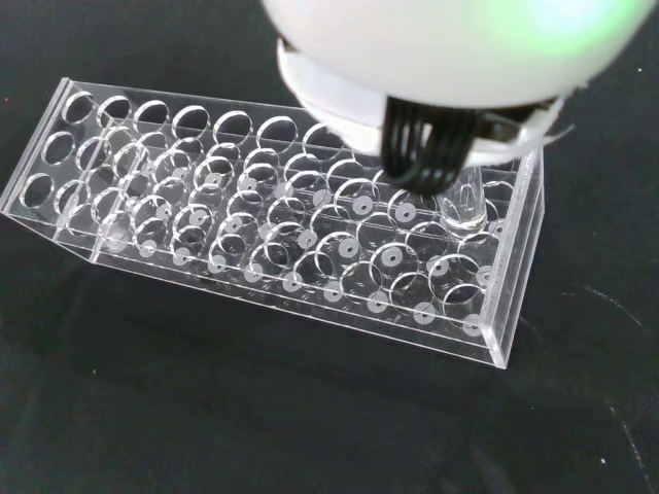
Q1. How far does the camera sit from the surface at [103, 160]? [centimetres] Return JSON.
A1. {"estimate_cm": 32.4}

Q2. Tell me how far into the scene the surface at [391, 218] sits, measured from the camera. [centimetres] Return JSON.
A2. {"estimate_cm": 31.4}

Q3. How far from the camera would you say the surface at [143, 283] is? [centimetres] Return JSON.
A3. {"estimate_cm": 36.0}

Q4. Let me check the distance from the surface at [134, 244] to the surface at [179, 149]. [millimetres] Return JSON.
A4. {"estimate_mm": 56}

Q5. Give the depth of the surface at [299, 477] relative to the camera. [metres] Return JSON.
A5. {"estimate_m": 0.291}

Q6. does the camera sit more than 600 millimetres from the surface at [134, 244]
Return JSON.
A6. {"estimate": false}

